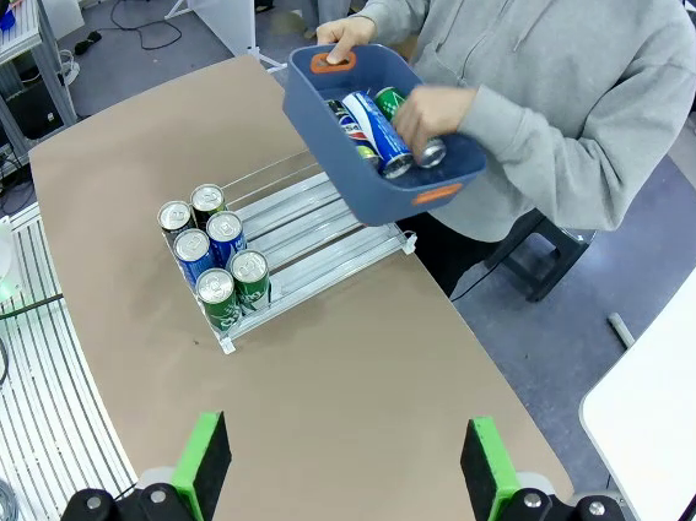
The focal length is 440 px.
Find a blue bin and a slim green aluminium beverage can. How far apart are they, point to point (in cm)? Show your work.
Blue bin: pixel (381, 200), depth ≈ 54.3 cm
Slim green aluminium beverage can: pixel (214, 286), depth ≈ 57.6 cm
Gap in the image plane ≈ 24.4 cm
Depth gap = 57.6 - 54.3 = 3.3 cm
Straight-line distance = √(gap in the image plane² + depth gap²) = √(24.4² + 3.3²) = 24.6 cm
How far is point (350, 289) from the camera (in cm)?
74.7
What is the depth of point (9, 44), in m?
1.16
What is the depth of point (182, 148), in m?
0.83
